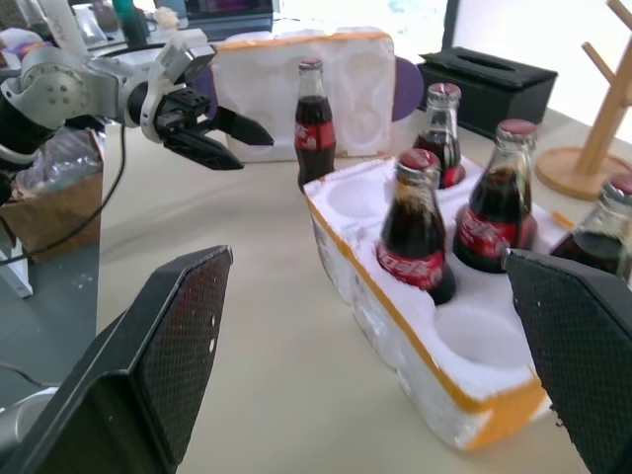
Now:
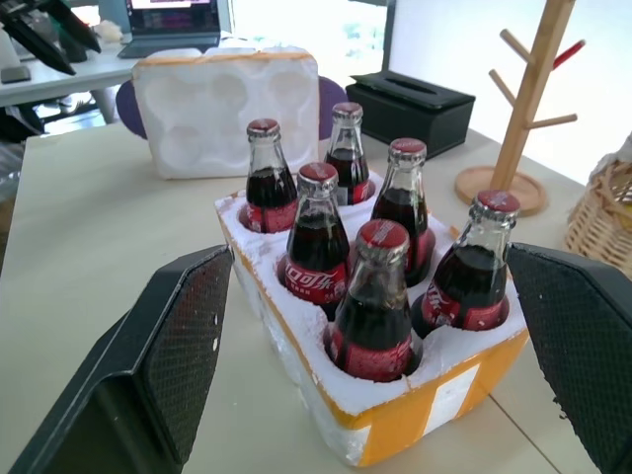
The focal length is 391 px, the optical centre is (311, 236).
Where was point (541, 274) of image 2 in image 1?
on the gripper
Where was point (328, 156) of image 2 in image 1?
[420, 140]
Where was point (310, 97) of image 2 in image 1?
[386, 78]
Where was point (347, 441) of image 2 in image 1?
[461, 425]
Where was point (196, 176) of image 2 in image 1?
[268, 160]
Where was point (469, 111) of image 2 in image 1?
[549, 88]
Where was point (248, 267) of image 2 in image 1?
[345, 251]
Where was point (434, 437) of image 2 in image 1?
[537, 426]
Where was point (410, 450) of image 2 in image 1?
[512, 437]
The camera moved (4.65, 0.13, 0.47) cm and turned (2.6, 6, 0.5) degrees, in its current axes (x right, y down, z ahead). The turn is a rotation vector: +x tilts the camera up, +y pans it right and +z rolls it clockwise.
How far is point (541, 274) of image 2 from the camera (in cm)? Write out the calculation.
In image 1: it moves with the camera, so can't triangulate
Depth by eye ≈ 8.7 cm
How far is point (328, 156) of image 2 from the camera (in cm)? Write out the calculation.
In image 1: (420, 140)
Lens distortion: small
With the camera's turn undone = (420, 140) rotated by (-2.6, -6, -0.5) degrees = (375, 160)
Parallax in x = 375 - 328 = 47 px
Pixels from centre = 375 - 311 = 64 px
Depth = (focal length × move right - pixels from centre × move ahead) / parallax = (391 × 4.65 - 64 × 0.47) / 47 = (1818.15 - 30.08) / 47 = 1788.07 / 47 = 38.0 cm
